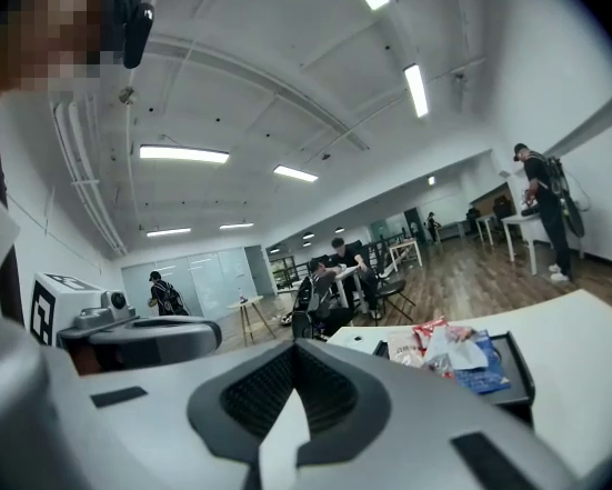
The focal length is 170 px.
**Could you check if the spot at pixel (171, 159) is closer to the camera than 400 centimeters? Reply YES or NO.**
YES.

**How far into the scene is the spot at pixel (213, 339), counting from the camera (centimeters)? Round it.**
11

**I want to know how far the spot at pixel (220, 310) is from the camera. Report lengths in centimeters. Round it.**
475

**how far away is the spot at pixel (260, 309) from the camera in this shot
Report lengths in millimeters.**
4391

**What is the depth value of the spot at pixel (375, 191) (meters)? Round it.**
3.98

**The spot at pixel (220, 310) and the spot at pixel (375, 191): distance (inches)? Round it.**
224

